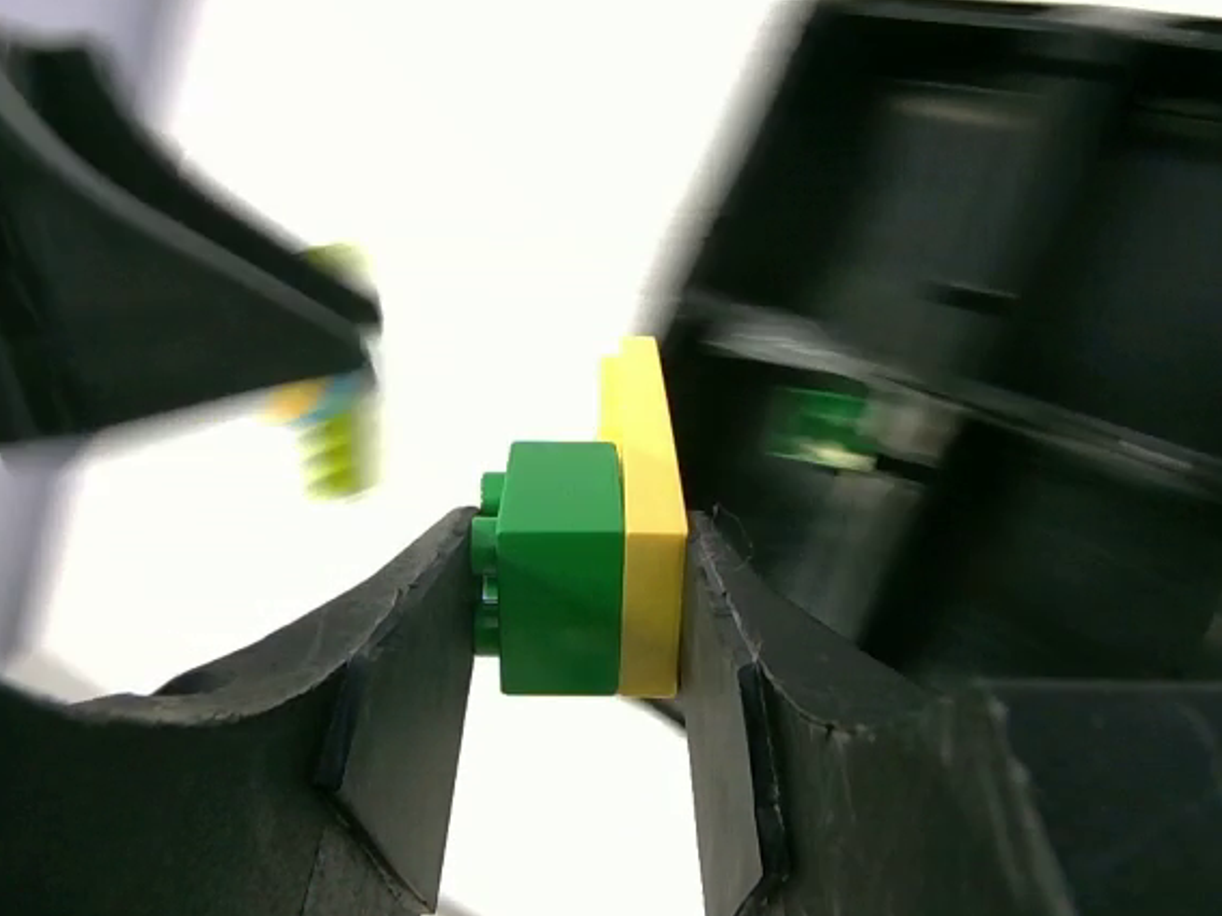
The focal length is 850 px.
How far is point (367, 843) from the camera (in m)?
0.08
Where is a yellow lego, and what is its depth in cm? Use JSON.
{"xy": [632, 425], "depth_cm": 16.2}
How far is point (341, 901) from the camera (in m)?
0.07
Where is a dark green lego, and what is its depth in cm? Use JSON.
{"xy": [552, 522], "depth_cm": 12.9}
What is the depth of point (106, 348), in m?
0.20
